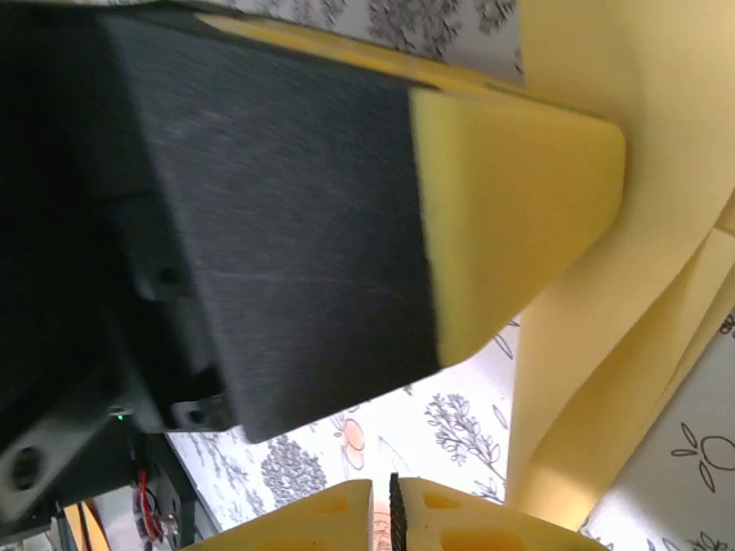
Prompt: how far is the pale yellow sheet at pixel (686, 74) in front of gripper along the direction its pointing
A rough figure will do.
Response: Around 1 cm.

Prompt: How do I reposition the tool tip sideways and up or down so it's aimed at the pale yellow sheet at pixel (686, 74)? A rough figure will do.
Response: 4 cm to the right and 7 cm up.

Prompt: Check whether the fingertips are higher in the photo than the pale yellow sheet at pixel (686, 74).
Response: No.

